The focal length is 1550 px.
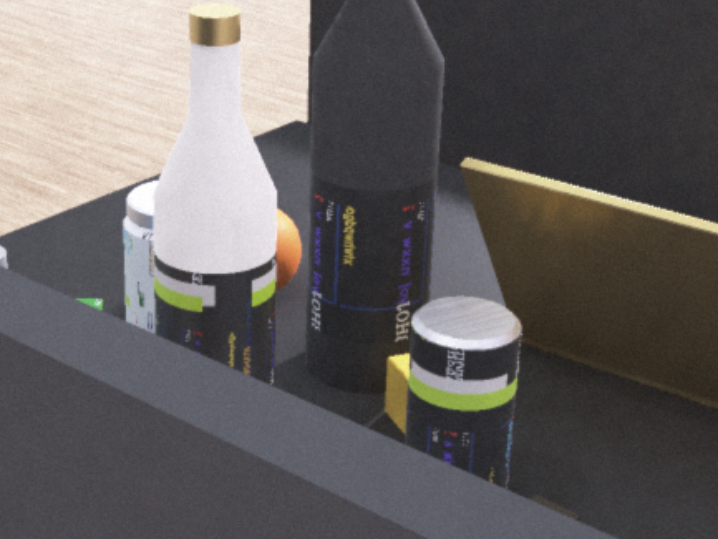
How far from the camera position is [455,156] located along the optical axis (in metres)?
1.54

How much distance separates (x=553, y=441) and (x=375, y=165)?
22.1cm

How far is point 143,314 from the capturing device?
1107 mm

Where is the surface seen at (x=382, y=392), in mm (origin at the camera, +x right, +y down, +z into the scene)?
(16, 87, 1106)

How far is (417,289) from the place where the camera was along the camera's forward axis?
1.09 metres

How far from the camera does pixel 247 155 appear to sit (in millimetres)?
919

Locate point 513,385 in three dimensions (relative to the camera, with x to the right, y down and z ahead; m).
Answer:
(0.093, 0.070, 0.951)

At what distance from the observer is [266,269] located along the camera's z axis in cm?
94.4

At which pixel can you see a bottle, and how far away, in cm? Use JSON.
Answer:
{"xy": [216, 214], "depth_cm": 91.0}

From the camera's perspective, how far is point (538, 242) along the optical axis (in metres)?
1.06

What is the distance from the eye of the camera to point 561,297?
110.0 cm

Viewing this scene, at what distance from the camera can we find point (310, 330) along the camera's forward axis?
1.11 m

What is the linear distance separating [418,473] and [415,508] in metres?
0.01

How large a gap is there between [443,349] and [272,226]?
0.414 feet

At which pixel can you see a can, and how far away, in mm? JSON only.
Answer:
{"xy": [463, 385], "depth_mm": 931}

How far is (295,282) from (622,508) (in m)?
0.37
